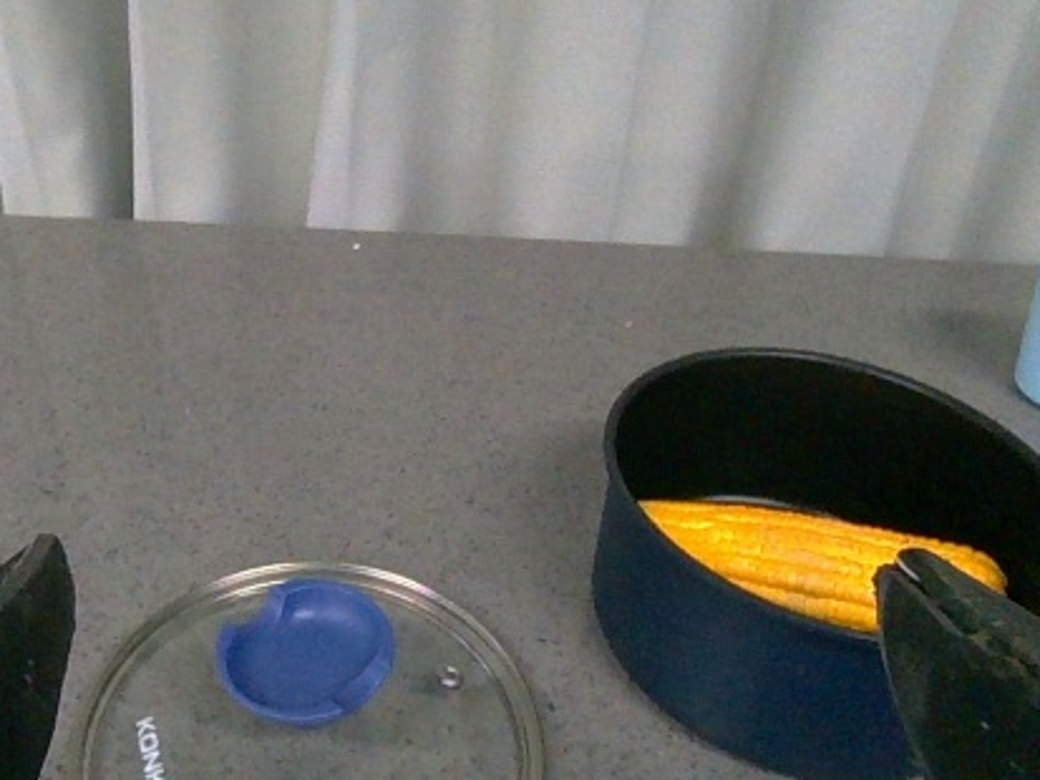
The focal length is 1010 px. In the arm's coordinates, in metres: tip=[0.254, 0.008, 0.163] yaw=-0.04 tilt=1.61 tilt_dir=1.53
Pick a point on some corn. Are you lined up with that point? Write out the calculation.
Corn: at (809, 564)
Going straight down, the gripper lands: below the picture
Error right in the picture ≈ 0.157 m
Error up in the picture ≈ 0.212 m
Picture right, in the arm's axes = (cos(yaw), sin(yaw)) = (cos(-0.04), sin(-0.04)) = (0.999, -0.040)
Picture up, in the arm's axes = (-sin(yaw), cos(yaw)) = (0.040, 0.999)
Move = error right × picture right + error up × picture up = 0.157 × (0.999, -0.040) + 0.212 × (0.040, 0.999) = (0.165, 0.206) m
Goal = tip + move = (0.254, 0.008) + (0.165, 0.206) = (0.419, 0.214) m
Length of the move = √(0.165² + 0.206²) = 0.264 m
Lined up (within 0.02 m)? 0.264 ≥ 0.02, so no
